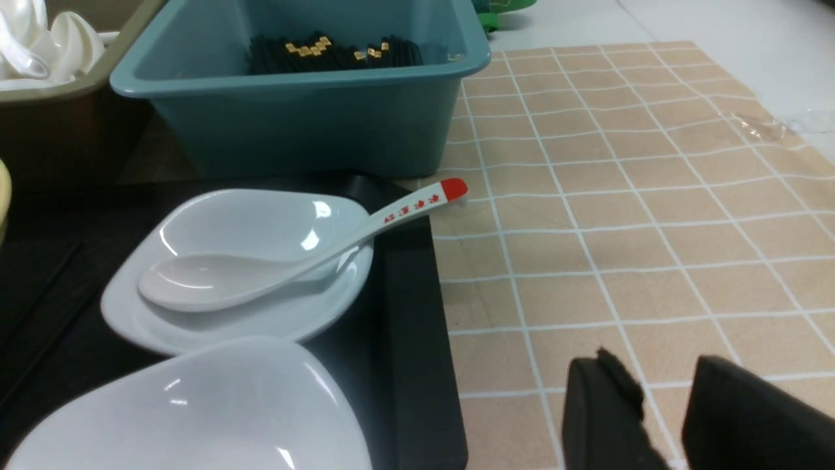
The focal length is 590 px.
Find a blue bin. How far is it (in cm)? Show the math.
Pixel: (343, 119)
Edge pixels: (113, 89), (458, 89)
Size in pixels = 458 - 113 = 345 px
Real size ≈ 19.6 cm
Distance = focal length × real size / size in pixels = 590 × 19.6 / 345 = 33.5 cm
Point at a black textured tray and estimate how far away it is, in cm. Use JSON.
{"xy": [381, 350], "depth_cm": 27.4}
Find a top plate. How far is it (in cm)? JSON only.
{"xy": [276, 226], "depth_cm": 33.9}
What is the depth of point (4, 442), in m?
0.260
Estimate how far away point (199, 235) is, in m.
0.330
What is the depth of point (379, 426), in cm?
25.6
